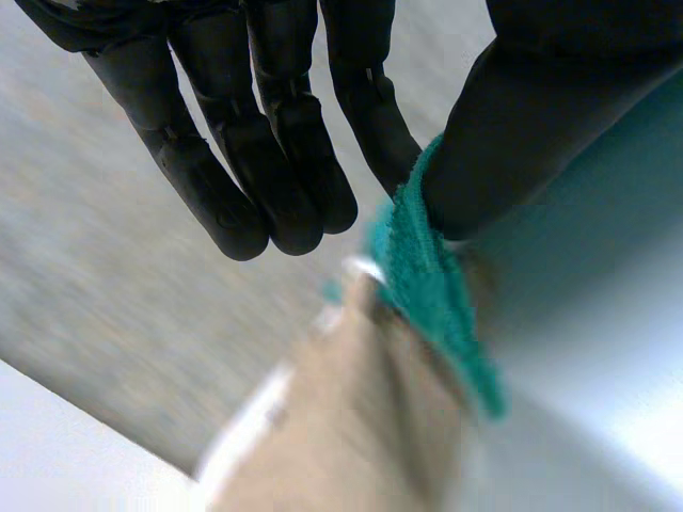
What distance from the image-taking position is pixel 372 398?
0.278 metres

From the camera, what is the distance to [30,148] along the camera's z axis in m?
0.491

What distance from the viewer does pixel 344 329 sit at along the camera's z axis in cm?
32.4

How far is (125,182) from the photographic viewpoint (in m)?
0.517

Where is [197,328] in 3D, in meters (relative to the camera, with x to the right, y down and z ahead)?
(-0.196, 0.093, 0.566)

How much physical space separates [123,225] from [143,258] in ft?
0.156

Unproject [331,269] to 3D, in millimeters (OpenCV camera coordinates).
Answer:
(-16, 14, 620)

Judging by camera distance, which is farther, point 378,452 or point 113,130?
point 113,130

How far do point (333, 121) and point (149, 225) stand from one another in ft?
0.934

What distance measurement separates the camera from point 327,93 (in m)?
0.587

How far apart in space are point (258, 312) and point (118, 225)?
213 mm

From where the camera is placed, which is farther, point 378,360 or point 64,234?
point 64,234

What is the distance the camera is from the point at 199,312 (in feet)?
1.854

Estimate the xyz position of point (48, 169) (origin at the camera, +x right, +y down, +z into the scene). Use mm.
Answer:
(-352, -109, 498)

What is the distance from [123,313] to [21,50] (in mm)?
326

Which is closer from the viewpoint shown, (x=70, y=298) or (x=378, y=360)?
(x=378, y=360)

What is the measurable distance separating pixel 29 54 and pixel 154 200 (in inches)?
8.19

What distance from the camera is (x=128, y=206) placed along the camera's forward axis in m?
0.521

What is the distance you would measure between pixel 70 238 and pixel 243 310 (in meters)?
0.232

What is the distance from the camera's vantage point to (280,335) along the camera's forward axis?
61.1cm

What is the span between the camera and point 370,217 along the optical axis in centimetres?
62.2
